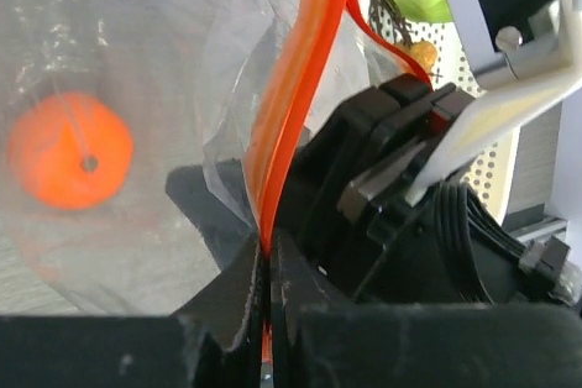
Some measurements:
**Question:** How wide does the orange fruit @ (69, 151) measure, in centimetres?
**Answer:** 8.4 centimetres

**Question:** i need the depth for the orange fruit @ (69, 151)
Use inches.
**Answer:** 13.5 inches

